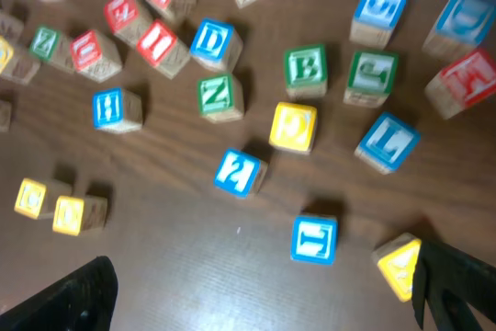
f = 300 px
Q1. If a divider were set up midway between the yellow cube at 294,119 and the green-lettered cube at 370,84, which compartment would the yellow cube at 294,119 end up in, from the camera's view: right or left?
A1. left

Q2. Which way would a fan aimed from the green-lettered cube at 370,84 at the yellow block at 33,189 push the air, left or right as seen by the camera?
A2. left

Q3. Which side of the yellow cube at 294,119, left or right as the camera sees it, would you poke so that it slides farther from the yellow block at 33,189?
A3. left

